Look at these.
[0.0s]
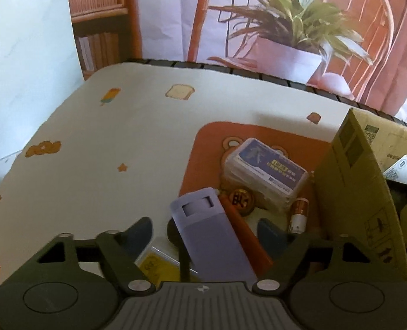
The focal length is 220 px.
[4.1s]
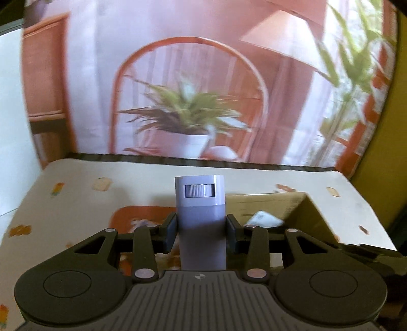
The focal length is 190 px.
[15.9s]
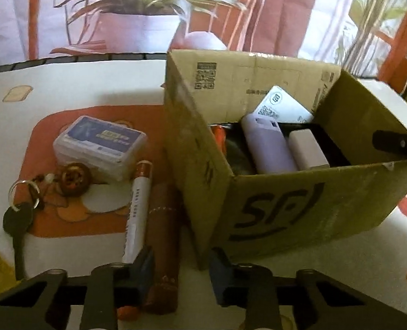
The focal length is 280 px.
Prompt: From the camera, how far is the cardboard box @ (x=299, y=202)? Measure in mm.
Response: 163 millimeters

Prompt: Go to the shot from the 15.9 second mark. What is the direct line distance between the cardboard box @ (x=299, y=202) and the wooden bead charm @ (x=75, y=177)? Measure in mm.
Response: 184 millimeters

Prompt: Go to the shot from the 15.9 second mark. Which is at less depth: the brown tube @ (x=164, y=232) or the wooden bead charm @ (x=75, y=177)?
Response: the brown tube

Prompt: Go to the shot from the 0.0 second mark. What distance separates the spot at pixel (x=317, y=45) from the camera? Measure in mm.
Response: 357 millimeters

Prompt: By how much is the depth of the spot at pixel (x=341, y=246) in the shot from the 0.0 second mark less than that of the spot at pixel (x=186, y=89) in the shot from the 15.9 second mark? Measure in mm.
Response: 111 millimeters

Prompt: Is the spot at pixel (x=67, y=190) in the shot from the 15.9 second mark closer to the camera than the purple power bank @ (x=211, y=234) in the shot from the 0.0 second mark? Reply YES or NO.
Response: NO

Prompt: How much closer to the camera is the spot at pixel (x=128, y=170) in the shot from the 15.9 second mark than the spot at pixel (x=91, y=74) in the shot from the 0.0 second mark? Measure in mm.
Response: 268 millimeters

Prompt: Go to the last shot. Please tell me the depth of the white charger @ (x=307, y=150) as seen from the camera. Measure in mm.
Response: 249 millimeters

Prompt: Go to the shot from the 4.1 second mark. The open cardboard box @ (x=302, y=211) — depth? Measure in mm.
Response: 312 millimeters

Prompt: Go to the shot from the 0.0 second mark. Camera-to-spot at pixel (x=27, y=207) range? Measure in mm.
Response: 190 millimeters

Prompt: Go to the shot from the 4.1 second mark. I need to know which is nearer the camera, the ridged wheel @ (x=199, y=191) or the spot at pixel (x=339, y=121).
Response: the ridged wheel @ (x=199, y=191)

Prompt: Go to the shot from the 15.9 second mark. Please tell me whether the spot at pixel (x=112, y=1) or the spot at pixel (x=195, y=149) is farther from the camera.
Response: the spot at pixel (x=112, y=1)

